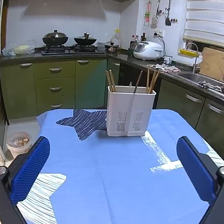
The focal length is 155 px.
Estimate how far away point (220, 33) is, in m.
1.17
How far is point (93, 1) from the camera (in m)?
2.00
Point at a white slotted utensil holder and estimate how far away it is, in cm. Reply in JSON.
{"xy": [130, 112], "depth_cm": 47.3}
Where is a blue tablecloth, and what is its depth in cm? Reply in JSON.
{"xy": [114, 181], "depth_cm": 33.1}
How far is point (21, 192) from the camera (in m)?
0.06
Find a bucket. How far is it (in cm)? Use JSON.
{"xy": [19, 144], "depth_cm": 112.4}
